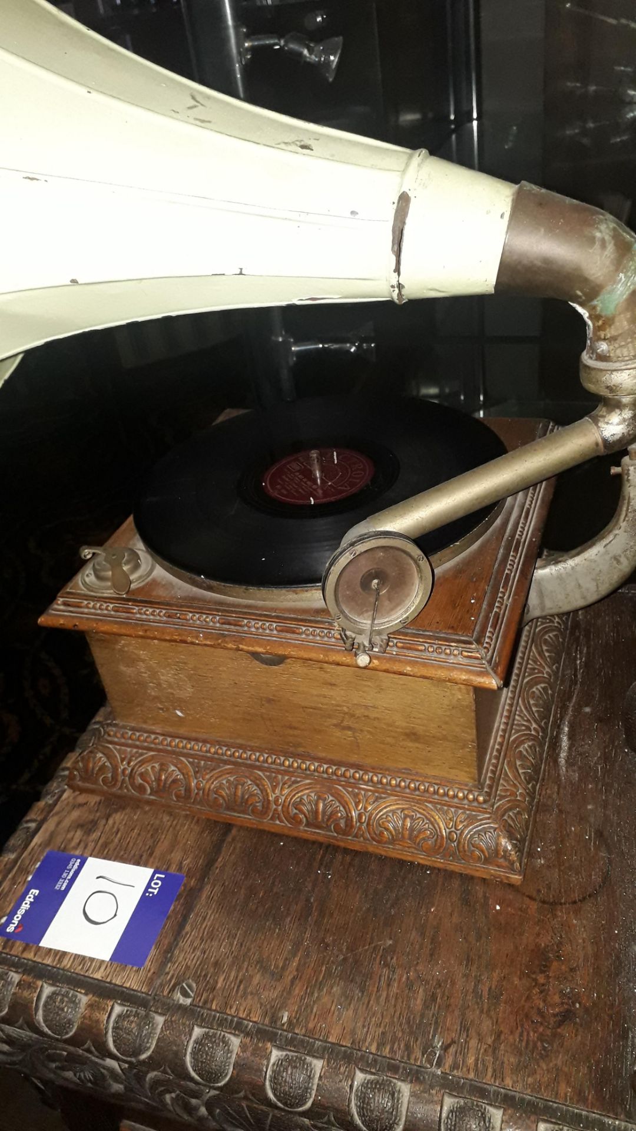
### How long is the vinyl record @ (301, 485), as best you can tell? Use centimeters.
26.8

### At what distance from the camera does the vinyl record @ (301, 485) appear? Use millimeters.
767

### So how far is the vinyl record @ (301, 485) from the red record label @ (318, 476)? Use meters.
0.015

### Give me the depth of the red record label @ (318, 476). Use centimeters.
77.1

